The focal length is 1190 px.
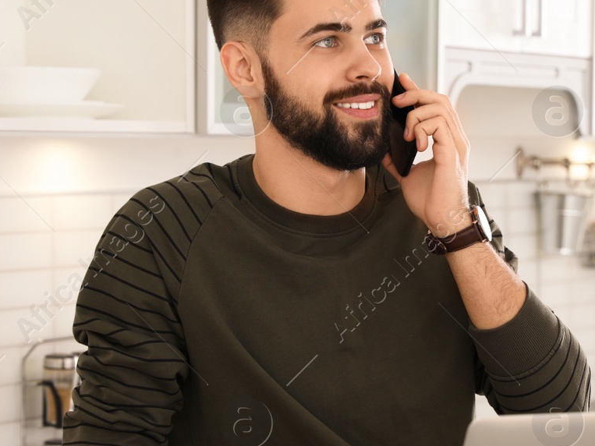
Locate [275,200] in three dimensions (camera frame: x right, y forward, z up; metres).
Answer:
(-0.03, 1.65, 0.03)

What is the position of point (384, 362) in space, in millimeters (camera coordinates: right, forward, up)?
(114, 1555, -183)

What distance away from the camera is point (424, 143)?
5.21ft

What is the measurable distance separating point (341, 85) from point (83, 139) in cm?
73

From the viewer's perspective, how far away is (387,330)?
157cm

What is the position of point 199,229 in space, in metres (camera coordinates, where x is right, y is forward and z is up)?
(-0.13, 1.60, -0.01)

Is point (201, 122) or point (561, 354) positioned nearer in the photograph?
point (561, 354)

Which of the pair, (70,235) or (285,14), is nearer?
(285,14)

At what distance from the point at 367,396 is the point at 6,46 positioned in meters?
0.99

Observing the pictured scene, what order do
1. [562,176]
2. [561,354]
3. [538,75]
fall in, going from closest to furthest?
[561,354], [538,75], [562,176]

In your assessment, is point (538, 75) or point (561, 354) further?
point (538, 75)

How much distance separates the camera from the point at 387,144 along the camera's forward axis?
1.63 m

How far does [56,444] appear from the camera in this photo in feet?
6.92

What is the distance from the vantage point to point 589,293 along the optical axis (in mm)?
3289

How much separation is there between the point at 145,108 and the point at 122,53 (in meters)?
0.10

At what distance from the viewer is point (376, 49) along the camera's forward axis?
1.64m

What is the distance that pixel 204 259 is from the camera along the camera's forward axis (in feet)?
5.17

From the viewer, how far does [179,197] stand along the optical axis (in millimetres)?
1628

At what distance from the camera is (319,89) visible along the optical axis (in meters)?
1.62

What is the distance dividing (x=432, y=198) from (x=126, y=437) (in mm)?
495

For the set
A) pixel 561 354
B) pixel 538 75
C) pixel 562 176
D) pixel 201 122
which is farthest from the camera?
pixel 562 176

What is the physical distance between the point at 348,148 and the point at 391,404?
1.14 ft

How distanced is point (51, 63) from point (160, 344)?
795 mm
